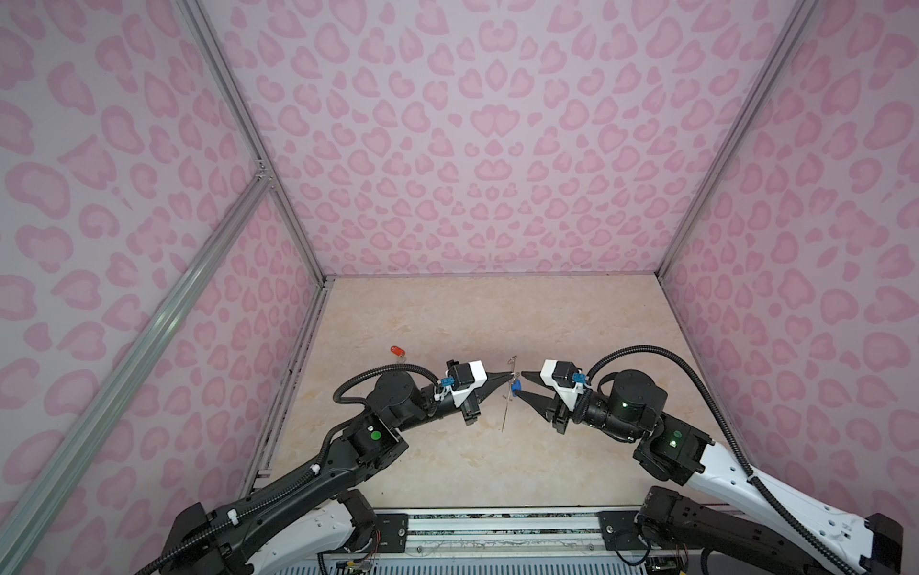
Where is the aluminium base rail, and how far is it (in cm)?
(559, 534), 76.2 cm
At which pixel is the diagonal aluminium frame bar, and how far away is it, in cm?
(260, 182), 90.0 cm
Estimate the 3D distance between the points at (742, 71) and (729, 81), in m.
0.026
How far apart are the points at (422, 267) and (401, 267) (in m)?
0.074
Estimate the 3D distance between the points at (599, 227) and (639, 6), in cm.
54.1
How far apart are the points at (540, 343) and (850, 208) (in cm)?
69.6
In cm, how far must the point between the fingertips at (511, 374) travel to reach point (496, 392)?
4.3
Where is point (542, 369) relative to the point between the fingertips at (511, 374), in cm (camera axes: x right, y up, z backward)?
4.1, 2.0, 6.2
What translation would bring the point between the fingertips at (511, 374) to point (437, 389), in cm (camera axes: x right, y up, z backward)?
-11.7, -0.2, 10.3
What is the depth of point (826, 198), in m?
0.698
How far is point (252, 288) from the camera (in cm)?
92.2
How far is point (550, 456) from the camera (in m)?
0.849
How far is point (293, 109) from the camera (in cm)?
85.1
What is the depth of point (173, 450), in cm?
68.3
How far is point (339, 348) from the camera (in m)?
1.052
